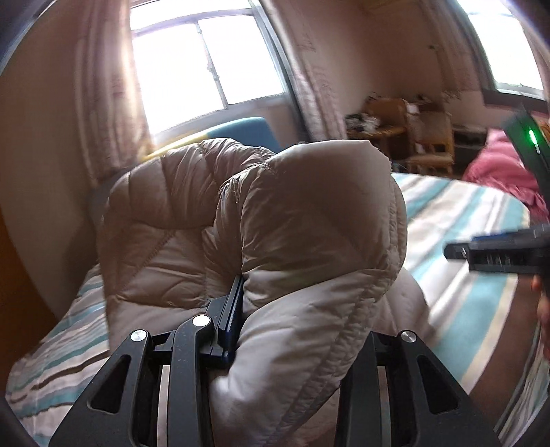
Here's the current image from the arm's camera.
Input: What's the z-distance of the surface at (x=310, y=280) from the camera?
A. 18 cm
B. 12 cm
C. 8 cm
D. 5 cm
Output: C
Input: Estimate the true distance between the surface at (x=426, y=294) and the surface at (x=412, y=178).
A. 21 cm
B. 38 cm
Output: B
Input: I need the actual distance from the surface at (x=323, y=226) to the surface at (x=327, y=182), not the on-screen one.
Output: 2 cm
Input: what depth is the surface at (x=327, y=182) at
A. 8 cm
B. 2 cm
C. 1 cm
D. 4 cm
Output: A
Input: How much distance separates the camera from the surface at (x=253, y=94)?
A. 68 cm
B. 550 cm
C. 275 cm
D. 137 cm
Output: D
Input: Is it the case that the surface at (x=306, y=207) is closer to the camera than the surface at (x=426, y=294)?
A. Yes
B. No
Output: A
